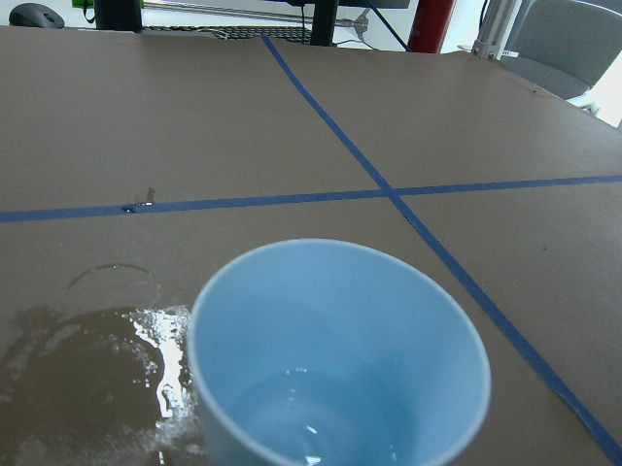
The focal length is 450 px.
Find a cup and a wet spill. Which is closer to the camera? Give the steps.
Cup: at (335, 349), depth ≈ 16.3 cm
Wet spill: at (159, 349), depth ≈ 20.3 cm
Depths: 16.3 < 20.3
Closer to the camera: cup
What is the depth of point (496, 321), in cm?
25.2
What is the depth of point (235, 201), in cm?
30.7
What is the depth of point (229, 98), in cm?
45.1
